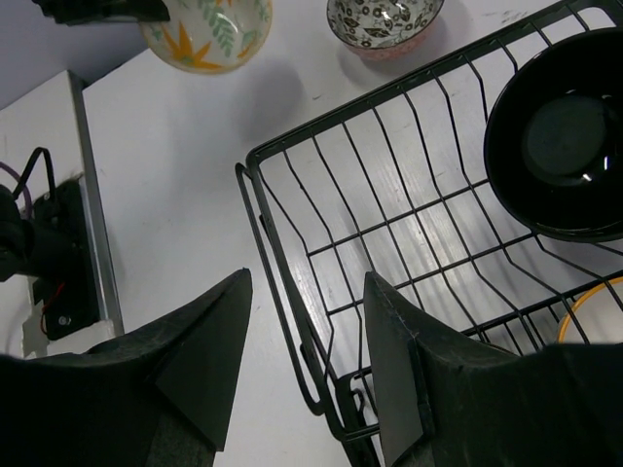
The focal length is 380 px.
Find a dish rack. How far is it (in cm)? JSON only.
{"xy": [377, 187], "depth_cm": 38.6}
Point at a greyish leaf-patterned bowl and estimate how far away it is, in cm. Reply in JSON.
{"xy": [382, 29], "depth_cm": 42.2}
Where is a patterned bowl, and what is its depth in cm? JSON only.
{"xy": [210, 36], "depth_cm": 35.4}
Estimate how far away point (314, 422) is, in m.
0.345
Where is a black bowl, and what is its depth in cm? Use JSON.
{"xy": [555, 128], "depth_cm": 23.7}
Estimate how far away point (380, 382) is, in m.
0.103
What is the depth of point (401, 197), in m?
0.375
